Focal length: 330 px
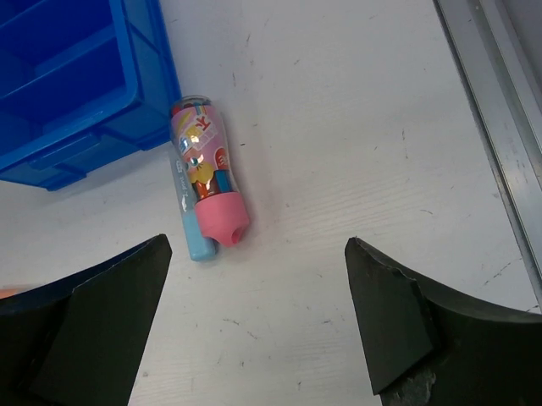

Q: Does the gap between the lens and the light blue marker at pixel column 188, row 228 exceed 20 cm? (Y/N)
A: Y
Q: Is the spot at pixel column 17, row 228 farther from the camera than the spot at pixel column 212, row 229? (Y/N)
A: Y
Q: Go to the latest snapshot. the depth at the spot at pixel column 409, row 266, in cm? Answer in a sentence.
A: The camera's distance to the spot at pixel column 409, row 266 comes out to 25.4 cm.
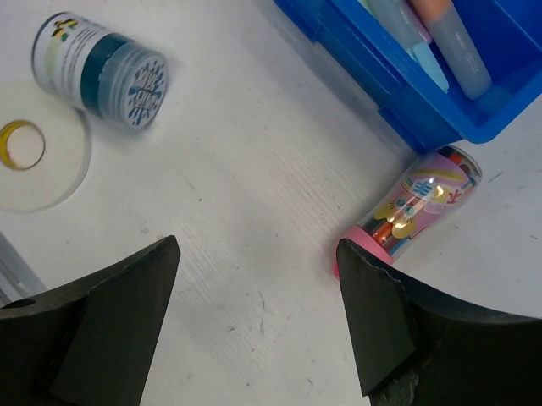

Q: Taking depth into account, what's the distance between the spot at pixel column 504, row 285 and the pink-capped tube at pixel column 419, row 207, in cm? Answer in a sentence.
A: The actual distance between the spot at pixel column 504, row 285 and the pink-capped tube at pixel column 419, row 207 is close to 12.4 cm.
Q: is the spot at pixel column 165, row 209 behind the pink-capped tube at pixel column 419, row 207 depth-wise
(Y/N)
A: Y
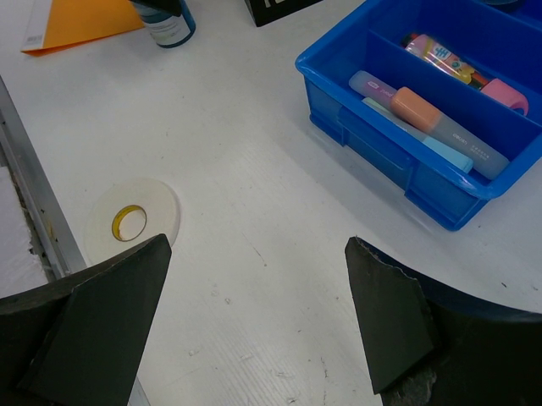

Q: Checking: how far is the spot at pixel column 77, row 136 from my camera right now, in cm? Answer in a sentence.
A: The depth of the spot at pixel column 77, row 136 is 43.6 cm.
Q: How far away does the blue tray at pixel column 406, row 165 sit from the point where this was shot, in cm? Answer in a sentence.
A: The camera is separated from the blue tray at pixel column 406, row 165 by 26.0 cm.
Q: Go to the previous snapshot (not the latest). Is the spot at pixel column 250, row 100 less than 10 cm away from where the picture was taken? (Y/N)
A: N
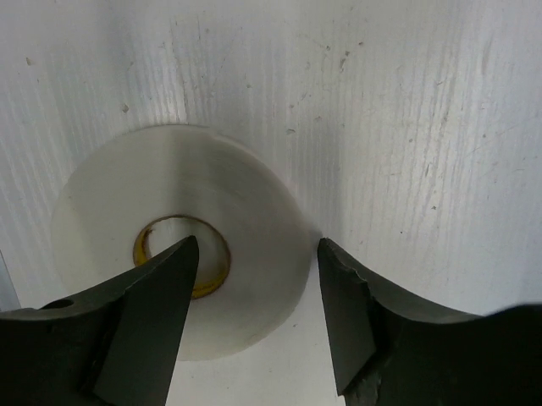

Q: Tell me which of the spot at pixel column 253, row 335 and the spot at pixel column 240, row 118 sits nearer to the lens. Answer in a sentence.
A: When the spot at pixel column 253, row 335 and the spot at pixel column 240, row 118 are compared by distance to the camera, the closer is the spot at pixel column 240, row 118.
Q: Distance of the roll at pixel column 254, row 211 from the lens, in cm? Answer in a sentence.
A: The roll at pixel column 254, row 211 has a depth from the camera of 14.3 cm.
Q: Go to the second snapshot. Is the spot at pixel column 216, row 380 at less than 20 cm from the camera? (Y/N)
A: N
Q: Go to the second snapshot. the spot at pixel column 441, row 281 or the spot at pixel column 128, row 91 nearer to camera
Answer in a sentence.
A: Comparing how far the spot at pixel column 441, row 281 and the spot at pixel column 128, row 91 are from the camera, the nearer is the spot at pixel column 128, row 91.
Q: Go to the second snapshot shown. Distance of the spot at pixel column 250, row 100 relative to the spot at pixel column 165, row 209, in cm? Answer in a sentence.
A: The Euclidean distance from the spot at pixel column 165, row 209 to the spot at pixel column 250, row 100 measures 11.9 cm.
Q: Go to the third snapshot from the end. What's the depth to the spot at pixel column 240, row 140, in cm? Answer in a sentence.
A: The spot at pixel column 240, row 140 lies at roughly 28.5 cm from the camera.
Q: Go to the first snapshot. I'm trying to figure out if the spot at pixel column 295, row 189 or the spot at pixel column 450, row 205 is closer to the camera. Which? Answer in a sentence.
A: Comparing the spot at pixel column 295, row 189 and the spot at pixel column 450, row 205, the smaller distance from the camera belongs to the spot at pixel column 450, row 205.
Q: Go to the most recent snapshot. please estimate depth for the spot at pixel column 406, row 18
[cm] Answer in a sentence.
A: The spot at pixel column 406, row 18 lies at roughly 12.0 cm from the camera.
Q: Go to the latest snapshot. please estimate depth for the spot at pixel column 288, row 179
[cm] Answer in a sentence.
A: The depth of the spot at pixel column 288, row 179 is 14.0 cm.
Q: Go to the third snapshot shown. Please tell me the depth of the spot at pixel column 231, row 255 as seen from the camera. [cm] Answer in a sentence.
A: From the lens, the spot at pixel column 231, row 255 is about 32.6 cm away.
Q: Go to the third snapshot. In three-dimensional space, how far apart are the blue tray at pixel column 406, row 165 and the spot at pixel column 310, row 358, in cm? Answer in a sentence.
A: Measured in 3D, the distance from the blue tray at pixel column 406, row 165 to the spot at pixel column 310, row 358 is 17.6 cm.
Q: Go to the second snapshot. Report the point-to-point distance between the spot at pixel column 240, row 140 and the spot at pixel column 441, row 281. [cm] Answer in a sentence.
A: Between the spot at pixel column 240, row 140 and the spot at pixel column 441, row 281, the distance is 21.3 cm.
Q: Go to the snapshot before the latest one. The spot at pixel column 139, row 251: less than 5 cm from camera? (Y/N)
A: N
